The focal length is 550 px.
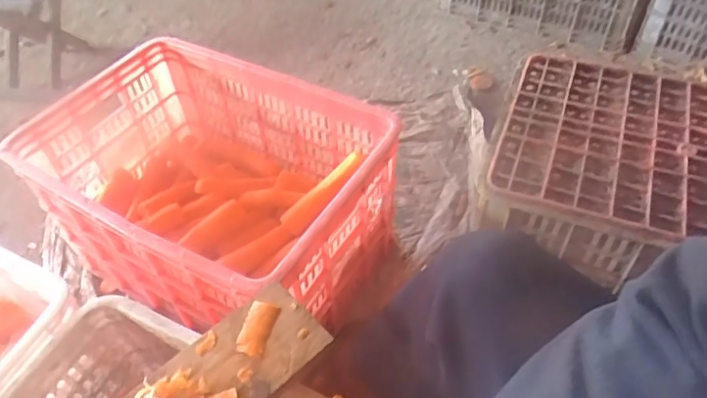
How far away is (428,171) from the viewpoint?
1.114 m

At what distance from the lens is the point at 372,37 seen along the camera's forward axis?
1.469 meters

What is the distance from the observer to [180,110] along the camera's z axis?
103.1 centimetres

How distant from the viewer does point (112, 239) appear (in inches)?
30.13

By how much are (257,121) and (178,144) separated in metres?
0.170

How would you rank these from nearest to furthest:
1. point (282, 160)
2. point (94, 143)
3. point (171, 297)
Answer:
point (171, 297), point (94, 143), point (282, 160)

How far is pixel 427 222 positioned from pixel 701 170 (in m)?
0.458

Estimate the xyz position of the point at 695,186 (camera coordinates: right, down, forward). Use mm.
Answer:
(432, -16, 691)

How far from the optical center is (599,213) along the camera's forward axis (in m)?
0.692

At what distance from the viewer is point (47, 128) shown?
827mm

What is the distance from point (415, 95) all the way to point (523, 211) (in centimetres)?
62.5

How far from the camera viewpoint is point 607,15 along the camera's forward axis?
129.1 centimetres

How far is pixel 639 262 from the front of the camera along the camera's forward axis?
683mm

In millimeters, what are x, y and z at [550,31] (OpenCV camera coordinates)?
(501, -425, 1380)

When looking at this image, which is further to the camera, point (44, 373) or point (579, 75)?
point (579, 75)

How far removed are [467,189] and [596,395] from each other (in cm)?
72.7

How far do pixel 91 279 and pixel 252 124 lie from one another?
39.6 cm

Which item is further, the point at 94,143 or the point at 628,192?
the point at 94,143

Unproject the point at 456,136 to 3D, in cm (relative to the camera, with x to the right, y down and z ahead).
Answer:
(22.2, -13.5, 117.1)

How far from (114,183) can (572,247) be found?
30.63 inches

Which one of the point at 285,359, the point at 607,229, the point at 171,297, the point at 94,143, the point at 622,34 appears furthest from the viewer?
the point at 622,34

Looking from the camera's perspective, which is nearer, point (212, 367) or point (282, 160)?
point (212, 367)

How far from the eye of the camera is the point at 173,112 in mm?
1020
